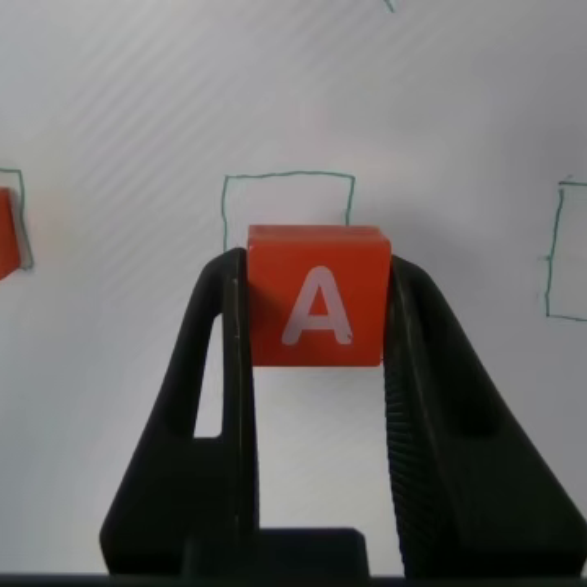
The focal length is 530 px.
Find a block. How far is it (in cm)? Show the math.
Position in the image: (317, 266)
Edge pixels: (250, 295), (385, 295)
Span in pixels = 385 - 250 = 135 px
Physical span: about 2.9 cm
Depth = focal length * physical span / span in pixels = 530 * 2.9 / 135 = 11.4 cm
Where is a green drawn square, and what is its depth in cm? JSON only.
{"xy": [566, 185], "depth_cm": 16.4}
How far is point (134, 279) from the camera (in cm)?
18.9
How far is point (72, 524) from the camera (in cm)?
24.0
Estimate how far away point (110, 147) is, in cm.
17.1
